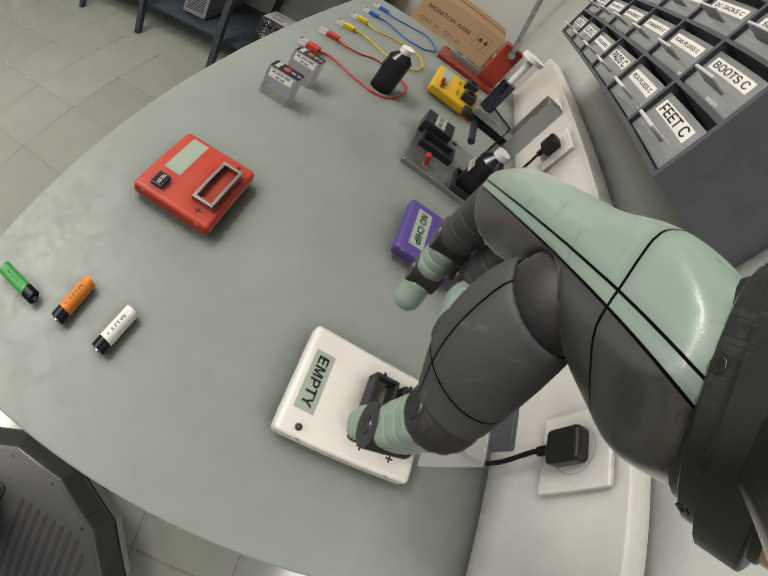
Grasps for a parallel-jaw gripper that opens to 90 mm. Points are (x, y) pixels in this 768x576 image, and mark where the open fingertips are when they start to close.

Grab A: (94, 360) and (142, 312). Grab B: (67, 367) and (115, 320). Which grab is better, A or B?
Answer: A

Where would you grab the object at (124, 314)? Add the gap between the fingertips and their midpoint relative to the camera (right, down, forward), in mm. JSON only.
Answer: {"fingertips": [[101, 319], [129, 345]], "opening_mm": 35, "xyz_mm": [-231, 39, 266]}

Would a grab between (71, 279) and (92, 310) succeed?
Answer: Yes

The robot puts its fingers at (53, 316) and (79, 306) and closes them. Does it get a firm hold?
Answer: No

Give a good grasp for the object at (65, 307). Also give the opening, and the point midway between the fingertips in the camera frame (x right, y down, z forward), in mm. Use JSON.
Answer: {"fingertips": [[62, 291], [87, 314]], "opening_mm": 35, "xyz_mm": [-271, 13, 254]}

